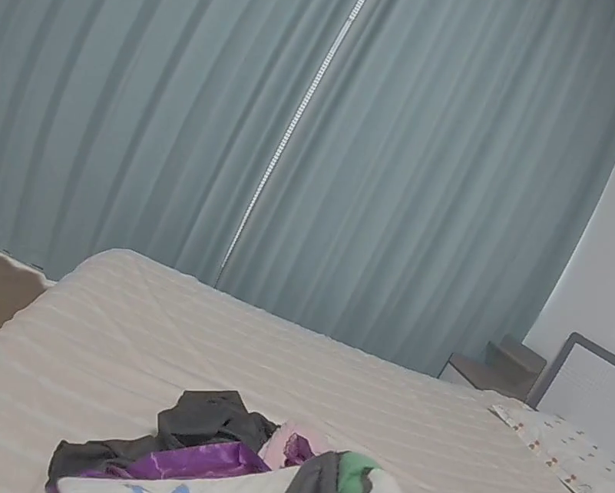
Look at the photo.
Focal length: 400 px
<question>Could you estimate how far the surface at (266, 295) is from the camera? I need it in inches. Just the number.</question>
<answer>67.3</answer>
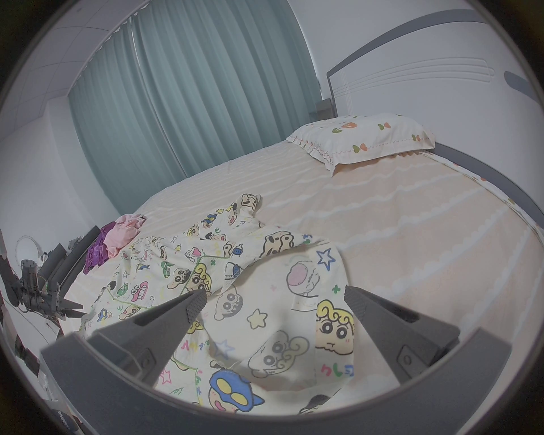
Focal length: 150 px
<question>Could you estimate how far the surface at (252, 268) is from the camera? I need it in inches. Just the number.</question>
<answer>7.2</answer>
